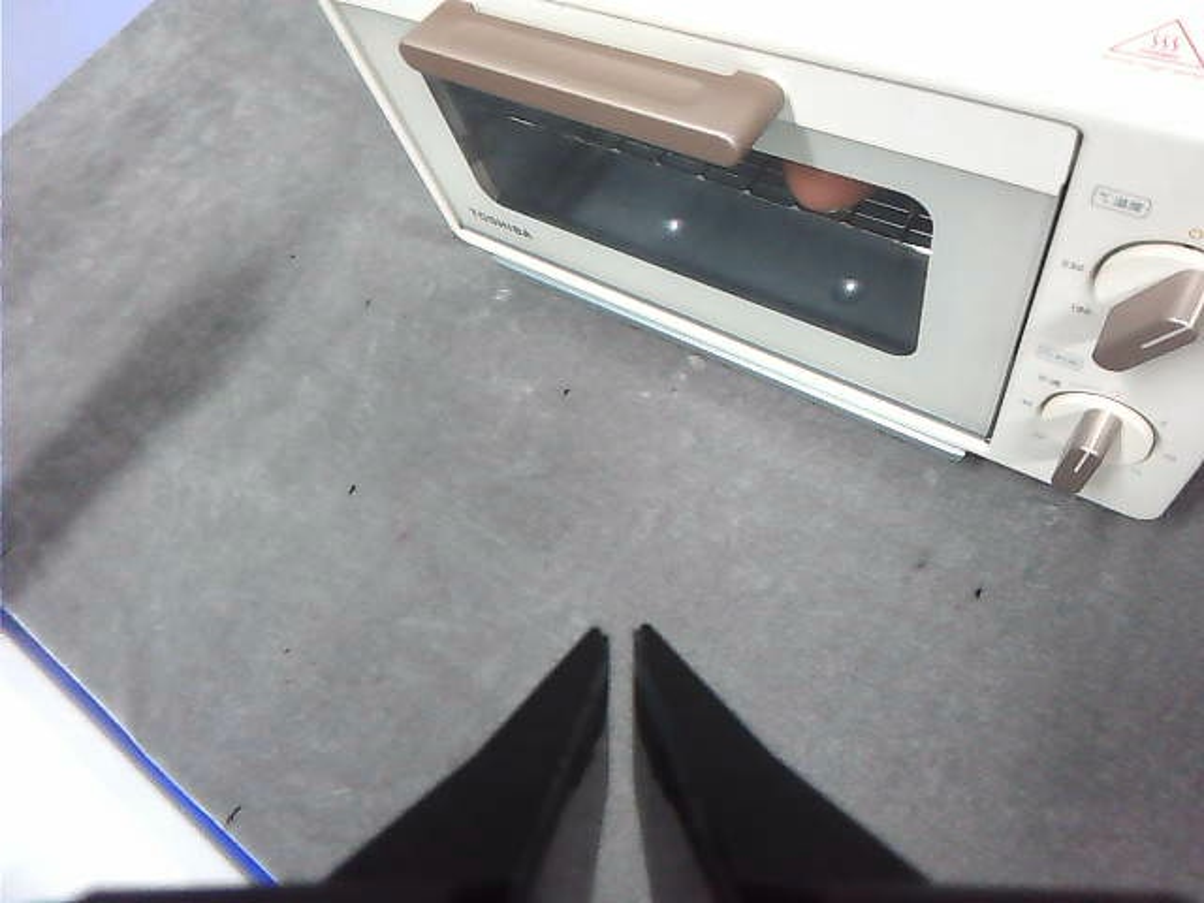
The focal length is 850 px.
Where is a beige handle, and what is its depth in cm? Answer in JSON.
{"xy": [593, 78], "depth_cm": 26.6}
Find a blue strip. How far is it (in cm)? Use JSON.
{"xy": [132, 753], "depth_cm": 40.2}
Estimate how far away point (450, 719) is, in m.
0.375
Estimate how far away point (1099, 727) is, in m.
0.318
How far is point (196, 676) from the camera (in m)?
0.413
